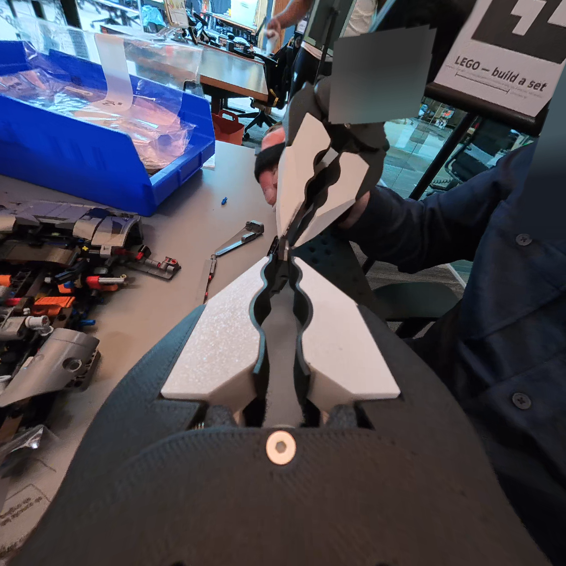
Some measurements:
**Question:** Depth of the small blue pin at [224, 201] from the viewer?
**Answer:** Close to 374 millimetres.

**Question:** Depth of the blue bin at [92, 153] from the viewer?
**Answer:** Close to 252 millimetres.

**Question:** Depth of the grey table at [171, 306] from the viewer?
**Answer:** Close to 233 millimetres.

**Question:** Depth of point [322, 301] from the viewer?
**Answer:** Close to 96 millimetres.

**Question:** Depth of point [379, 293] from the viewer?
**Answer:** Close to 463 millimetres.

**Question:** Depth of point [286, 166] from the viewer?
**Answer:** Close to 156 millimetres.

